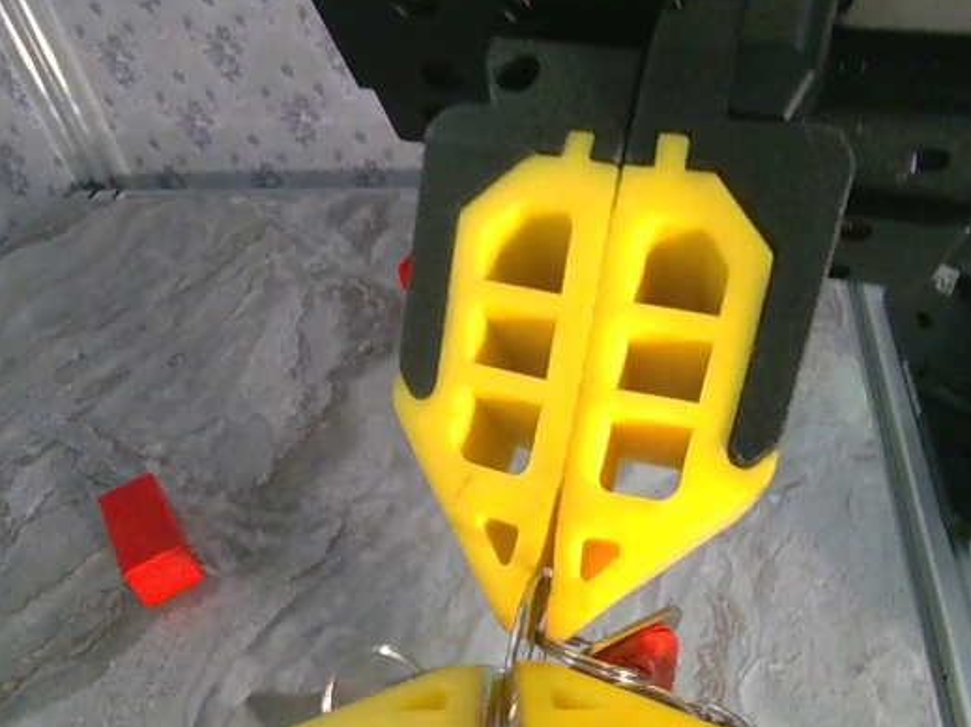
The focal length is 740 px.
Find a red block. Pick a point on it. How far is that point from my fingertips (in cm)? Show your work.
Where the fingertips would meet: at (494, 705), depth ≈ 9.3 cm
Red block: at (158, 563), depth ≈ 34.5 cm
Ahead = object depth - fingertip depth = 34.5 - 9.3 = 25.2 cm
Right of the fingertips ≈ -15.5 cm
Down from the fingertips ≈ 2.9 cm
Distance = sqrt(ahead^2 + right^2 + down^2) = sqrt(25.2^2 + (-15.5)^2 + 2.9^2) = 29.7 cm
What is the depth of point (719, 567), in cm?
33.8
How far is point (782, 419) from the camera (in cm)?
8.7
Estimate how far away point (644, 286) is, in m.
0.094
